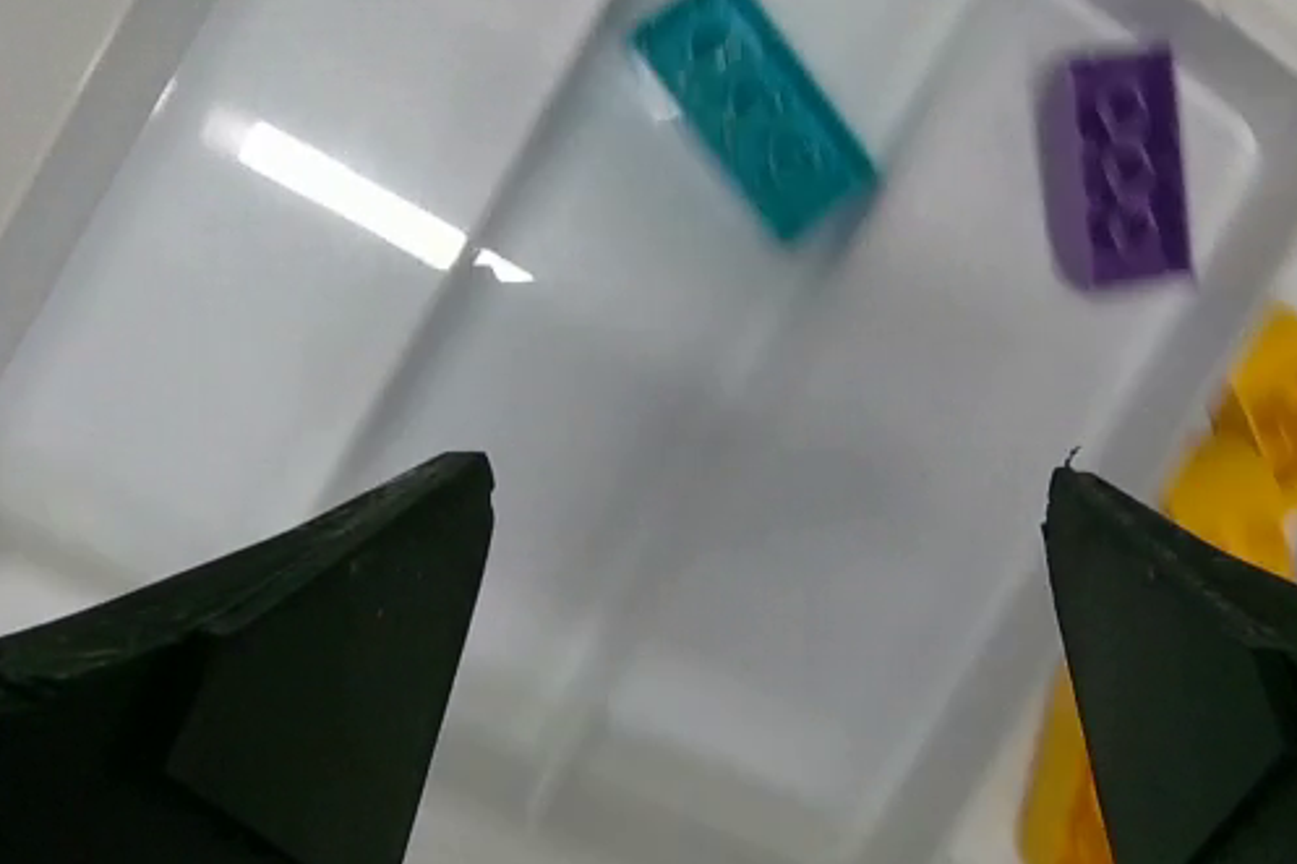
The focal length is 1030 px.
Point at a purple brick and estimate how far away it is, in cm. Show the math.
Pixel: (1113, 181)
Edges: (1102, 56), (1123, 282)
Size in the image = sqrt((1123 - 1102)^2 + (282 - 56)^2) = 227 px
True size ≈ 6.1 cm
Distance from the camera = focal length * true size / size in the image = 1030 * 6.1 / 227 = 27.7 cm
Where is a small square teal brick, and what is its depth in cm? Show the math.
Pixel: (765, 121)
Edges: (705, 142), (805, 70)
Size in the image = sqrt((805 - 705)^2 + (142 - 70)^2) = 123 px
True size ≈ 3.1 cm
Distance from the camera = focal length * true size / size in the image = 1030 * 3.1 / 123 = 26.0 cm
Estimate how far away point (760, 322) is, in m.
0.284
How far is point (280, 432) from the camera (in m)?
0.260
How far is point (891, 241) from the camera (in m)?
0.289
